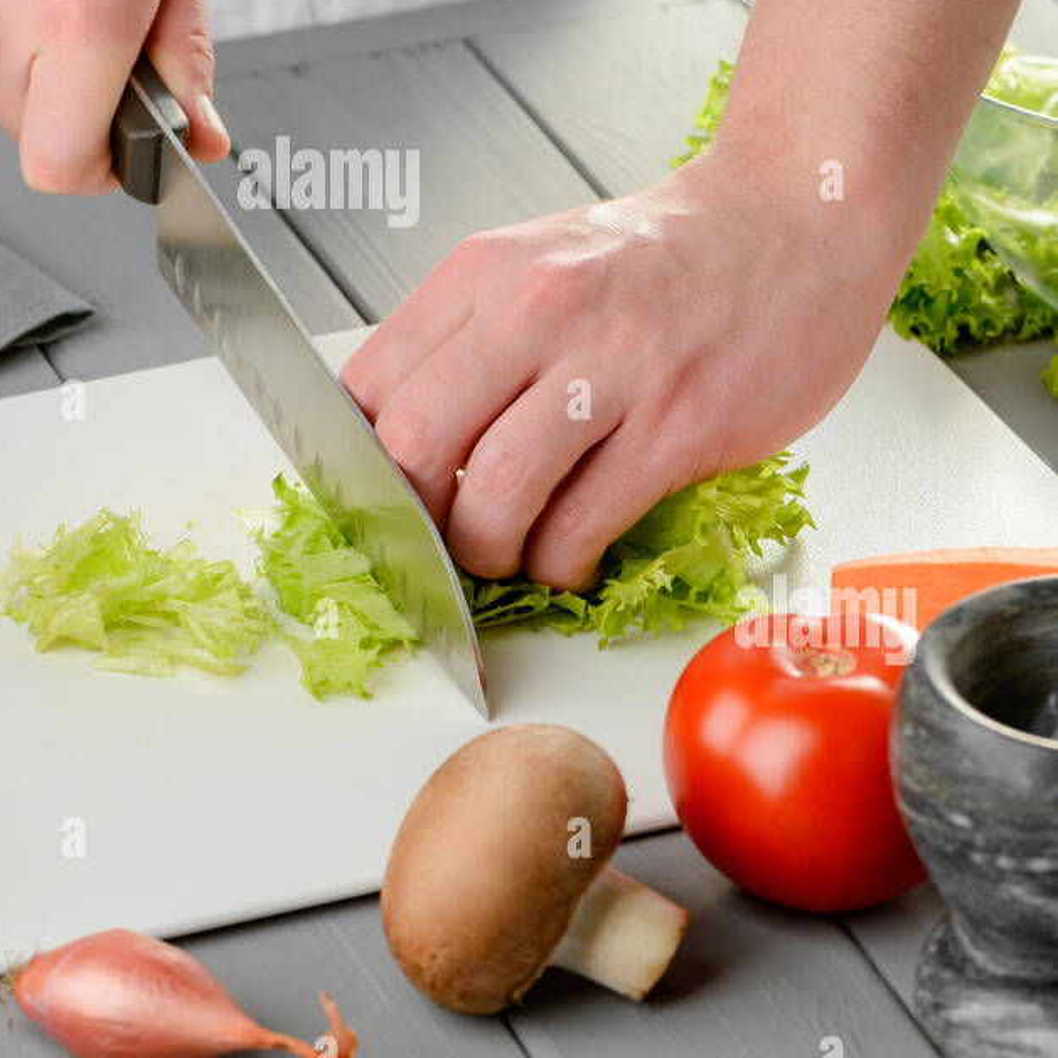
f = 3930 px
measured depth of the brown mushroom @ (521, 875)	0.91 meters
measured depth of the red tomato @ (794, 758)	0.93 meters
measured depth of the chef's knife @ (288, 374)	1.09 meters
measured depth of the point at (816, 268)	1.06 meters
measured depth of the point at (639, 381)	1.04 meters
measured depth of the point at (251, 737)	1.01 meters
